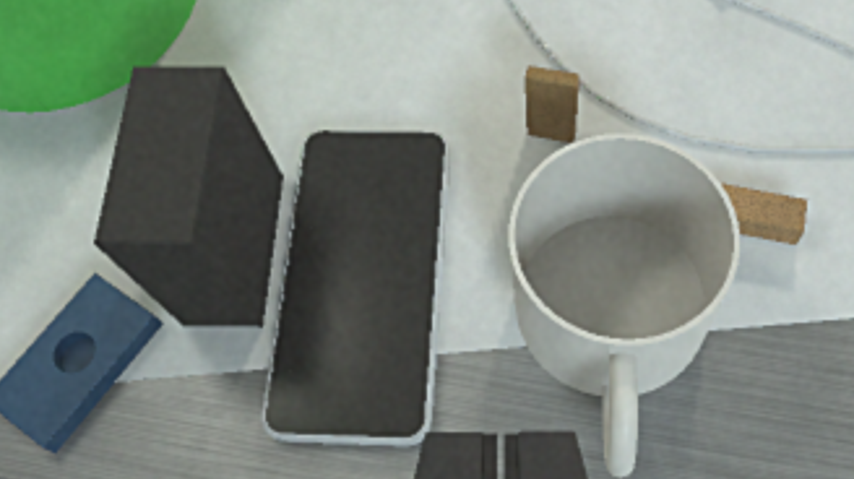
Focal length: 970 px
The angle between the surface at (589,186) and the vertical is 0 deg.
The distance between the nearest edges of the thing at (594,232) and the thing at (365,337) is 33 mm.
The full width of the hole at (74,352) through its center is 18 mm.
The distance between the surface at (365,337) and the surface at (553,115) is 128 mm.
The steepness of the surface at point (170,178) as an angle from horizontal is 0 deg.
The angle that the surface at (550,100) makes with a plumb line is 0 deg.
